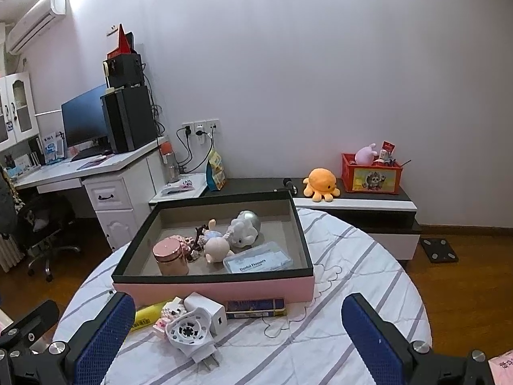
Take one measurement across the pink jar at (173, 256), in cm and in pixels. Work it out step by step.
True span: about 4.3 cm
Opposite edges: (157, 263), (183, 253)
Span in the image = sqrt((183 - 157)^2 + (263 - 253)^2) = 28 px
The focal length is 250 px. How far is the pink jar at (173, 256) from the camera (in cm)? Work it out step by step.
Distance from the camera = focal length * true span / span in the image = 250 * 4.3 / 28 = 38.4 cm
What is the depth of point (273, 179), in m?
1.50
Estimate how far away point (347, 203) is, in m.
1.15
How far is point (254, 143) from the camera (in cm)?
144.8
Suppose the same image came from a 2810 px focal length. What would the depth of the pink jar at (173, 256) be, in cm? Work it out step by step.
Distance from the camera = focal length * true span / span in the image = 2810 * 4.3 / 28 = 431.5 cm
